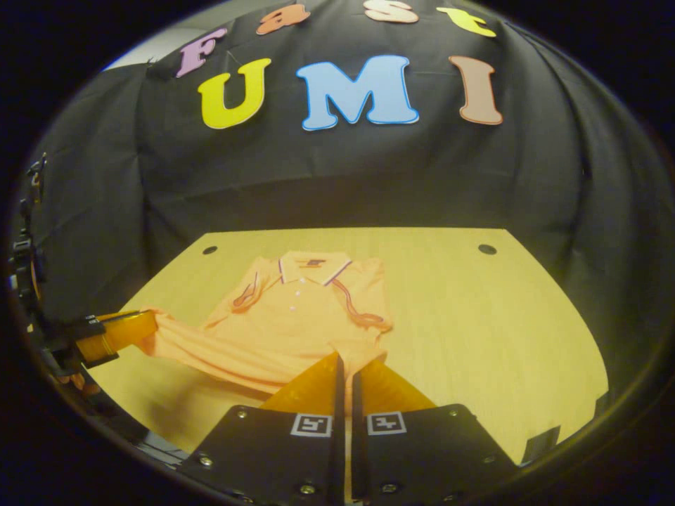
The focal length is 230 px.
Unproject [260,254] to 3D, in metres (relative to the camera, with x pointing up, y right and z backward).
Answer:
(-0.002, -0.220, -0.613)

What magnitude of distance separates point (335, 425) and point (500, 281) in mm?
490

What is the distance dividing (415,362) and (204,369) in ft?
0.904

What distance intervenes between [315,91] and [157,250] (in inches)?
37.86

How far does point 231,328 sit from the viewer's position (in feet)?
1.184

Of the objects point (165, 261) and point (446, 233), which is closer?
point (446, 233)

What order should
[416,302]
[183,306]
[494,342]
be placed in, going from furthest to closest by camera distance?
1. [183,306]
2. [416,302]
3. [494,342]

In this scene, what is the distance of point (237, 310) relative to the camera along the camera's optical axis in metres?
0.394

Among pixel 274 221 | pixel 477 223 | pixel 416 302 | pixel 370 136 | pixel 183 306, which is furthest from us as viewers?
pixel 274 221

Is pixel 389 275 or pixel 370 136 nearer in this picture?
pixel 389 275

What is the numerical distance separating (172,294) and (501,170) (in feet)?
3.396

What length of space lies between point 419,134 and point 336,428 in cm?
70.1

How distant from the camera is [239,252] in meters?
0.634

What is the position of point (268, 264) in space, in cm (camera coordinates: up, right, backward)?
(-3.1, -16.8, -52.9)

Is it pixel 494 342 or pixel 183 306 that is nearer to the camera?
pixel 494 342

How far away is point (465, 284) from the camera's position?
1.345ft

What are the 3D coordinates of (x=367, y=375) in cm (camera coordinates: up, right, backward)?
(-7.8, 1.6, -10.8)

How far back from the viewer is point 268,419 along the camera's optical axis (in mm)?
59

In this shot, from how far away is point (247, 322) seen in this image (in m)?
0.376

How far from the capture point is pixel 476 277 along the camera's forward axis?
0.423m

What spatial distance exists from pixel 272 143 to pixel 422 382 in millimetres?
783

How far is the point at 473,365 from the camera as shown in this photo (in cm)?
24.6

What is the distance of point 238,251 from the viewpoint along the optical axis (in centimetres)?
64.3
